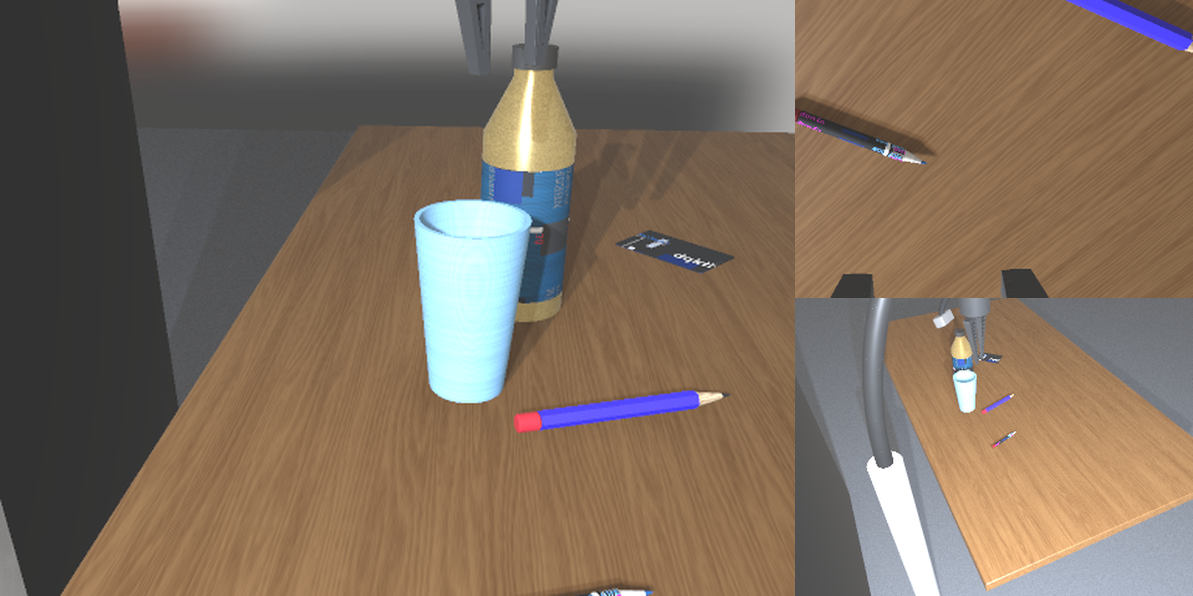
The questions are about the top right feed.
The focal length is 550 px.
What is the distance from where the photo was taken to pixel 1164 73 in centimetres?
32.7

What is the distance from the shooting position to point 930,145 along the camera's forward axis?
0.33 meters

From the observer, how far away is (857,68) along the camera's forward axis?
0.987ft

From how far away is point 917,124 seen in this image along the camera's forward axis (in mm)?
324

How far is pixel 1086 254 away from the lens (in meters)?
0.39

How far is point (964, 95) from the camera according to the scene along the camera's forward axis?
318 millimetres
